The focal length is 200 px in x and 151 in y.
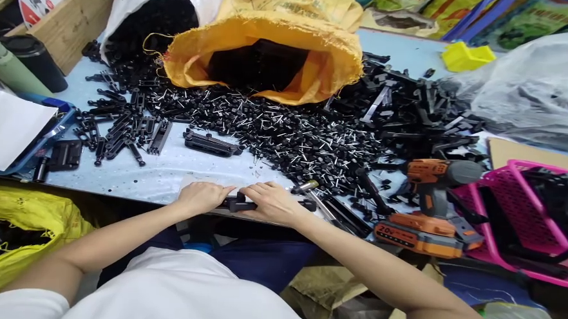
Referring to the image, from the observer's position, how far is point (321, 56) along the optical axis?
53.8 cm

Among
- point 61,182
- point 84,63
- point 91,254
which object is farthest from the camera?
point 84,63

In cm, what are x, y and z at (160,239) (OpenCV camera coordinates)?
(-30.6, 28.2, 45.6)

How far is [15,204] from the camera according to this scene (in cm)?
23.4

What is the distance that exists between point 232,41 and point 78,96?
0.49 metres

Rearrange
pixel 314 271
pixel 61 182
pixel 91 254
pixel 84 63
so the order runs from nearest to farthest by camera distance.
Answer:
pixel 91 254
pixel 61 182
pixel 84 63
pixel 314 271

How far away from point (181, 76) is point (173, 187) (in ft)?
1.32

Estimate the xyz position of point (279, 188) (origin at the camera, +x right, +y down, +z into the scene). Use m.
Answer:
(-0.012, 0.074, 0.419)

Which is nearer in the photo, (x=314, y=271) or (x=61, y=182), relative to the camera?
(x=61, y=182)

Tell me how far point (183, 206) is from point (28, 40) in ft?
2.03

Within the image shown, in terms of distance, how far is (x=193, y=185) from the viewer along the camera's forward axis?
0.38 meters

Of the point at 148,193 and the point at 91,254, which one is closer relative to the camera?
the point at 91,254

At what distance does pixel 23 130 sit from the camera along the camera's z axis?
0.864 ft

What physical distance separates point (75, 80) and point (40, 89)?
12.6 centimetres

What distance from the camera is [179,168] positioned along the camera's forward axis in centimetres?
46.6

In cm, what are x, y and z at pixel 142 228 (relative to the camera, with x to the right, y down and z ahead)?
(-21.9, 15.1, 27.3)

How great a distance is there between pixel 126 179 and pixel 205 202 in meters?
0.23

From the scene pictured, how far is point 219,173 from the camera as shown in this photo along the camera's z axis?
1.646 feet

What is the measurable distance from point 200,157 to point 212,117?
0.15 m

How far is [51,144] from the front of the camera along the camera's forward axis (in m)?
0.34

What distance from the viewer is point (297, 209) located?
1.283ft

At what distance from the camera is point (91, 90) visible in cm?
46.0
